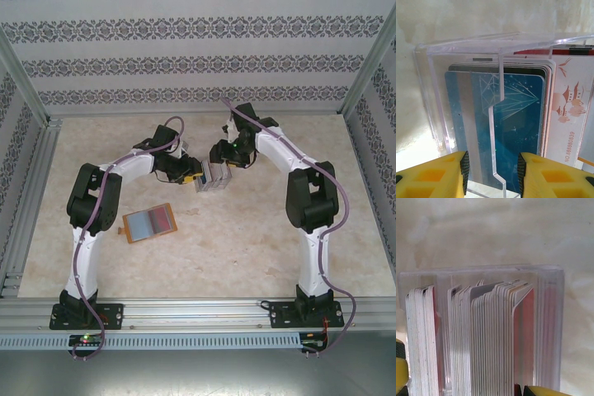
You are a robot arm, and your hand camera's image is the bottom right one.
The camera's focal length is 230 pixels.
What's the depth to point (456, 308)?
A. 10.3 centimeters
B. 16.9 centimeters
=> A.
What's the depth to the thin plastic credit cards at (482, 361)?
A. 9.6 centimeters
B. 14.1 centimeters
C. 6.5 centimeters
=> A.
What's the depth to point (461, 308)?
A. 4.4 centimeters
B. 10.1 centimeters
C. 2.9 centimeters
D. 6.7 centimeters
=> B.
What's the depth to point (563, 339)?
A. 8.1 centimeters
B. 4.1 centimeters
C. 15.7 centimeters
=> C.
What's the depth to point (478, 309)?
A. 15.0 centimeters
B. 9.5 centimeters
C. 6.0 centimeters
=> B.
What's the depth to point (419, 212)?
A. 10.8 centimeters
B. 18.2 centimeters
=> B.
